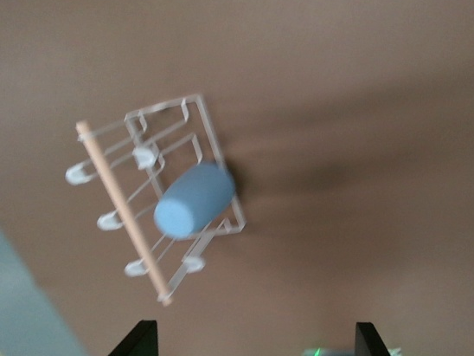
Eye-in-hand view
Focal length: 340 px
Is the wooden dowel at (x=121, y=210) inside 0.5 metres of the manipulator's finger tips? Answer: Yep
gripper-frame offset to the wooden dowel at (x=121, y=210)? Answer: Left 0.179 metres, then up 0.029 metres, then forward 0.238 metres
